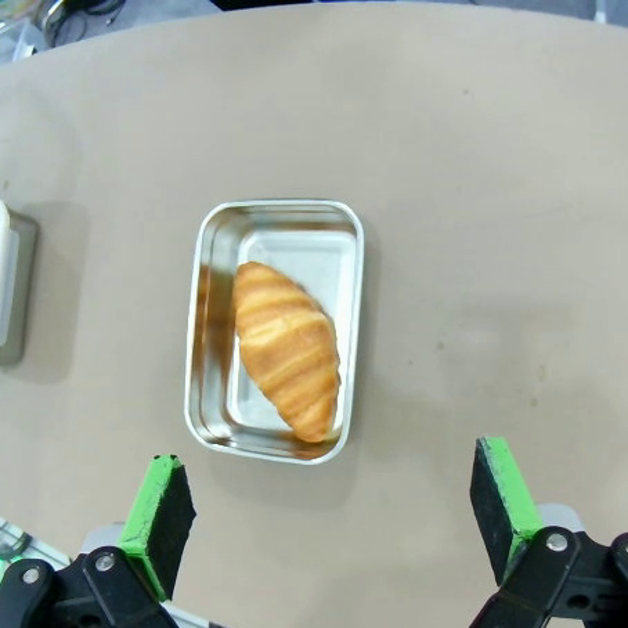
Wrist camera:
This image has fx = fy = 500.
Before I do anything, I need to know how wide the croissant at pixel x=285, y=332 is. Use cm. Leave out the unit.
7
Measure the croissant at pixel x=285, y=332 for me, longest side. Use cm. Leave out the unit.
13
